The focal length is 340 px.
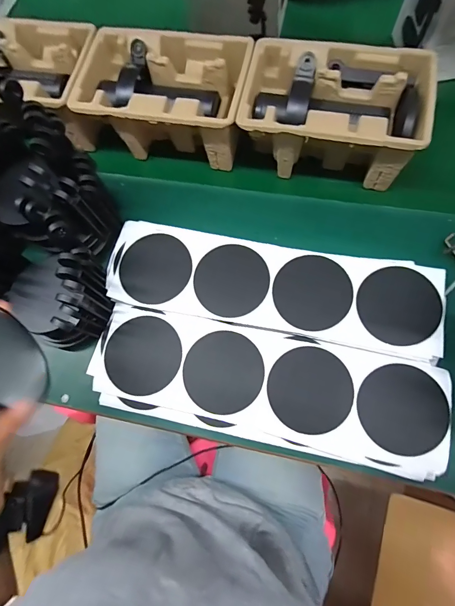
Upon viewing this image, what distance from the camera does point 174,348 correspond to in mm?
415

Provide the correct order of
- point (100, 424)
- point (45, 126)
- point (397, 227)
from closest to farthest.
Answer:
1. point (45, 126)
2. point (397, 227)
3. point (100, 424)

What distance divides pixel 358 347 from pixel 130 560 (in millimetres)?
317

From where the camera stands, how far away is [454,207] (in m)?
0.588

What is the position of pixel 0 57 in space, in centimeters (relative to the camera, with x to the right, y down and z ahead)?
(-35.5, -38.4, 53.2)

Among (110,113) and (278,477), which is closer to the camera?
(110,113)

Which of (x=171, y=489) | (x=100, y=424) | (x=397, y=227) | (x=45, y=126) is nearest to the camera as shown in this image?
(x=45, y=126)

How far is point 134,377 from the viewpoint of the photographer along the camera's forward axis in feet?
1.354

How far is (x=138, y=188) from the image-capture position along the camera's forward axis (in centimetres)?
52.7

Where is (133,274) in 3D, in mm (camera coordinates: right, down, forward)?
(-122, -38, 445)

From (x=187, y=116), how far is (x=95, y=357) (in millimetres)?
324

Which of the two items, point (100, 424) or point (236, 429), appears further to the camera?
point (100, 424)

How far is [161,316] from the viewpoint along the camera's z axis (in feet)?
1.424

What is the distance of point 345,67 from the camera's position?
0.436 metres

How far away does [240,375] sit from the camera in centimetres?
39.8

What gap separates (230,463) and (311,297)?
13.08 inches

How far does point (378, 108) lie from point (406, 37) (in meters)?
0.200

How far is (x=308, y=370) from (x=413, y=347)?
13.0 cm

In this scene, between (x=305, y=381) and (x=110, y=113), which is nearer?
(x=305, y=381)

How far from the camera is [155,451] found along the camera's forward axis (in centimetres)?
58.8

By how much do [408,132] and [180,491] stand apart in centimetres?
52.9

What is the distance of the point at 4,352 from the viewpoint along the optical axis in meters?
0.356

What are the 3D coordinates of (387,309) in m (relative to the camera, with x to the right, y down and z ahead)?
(0.188, 0.008, 0.401)
